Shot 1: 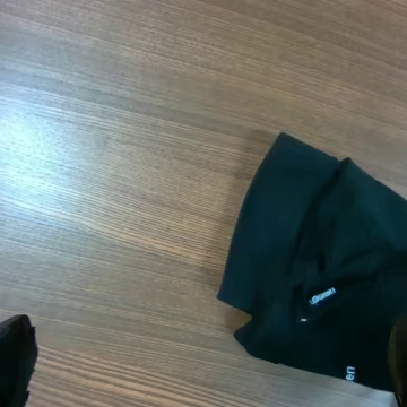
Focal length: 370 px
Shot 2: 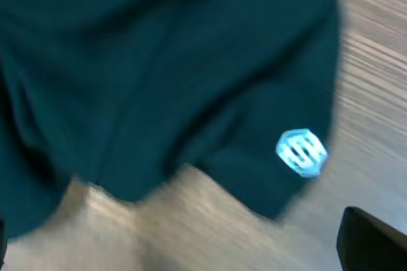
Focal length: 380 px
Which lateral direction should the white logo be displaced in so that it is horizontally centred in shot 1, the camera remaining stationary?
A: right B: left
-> B
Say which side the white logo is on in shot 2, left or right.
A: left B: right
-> B
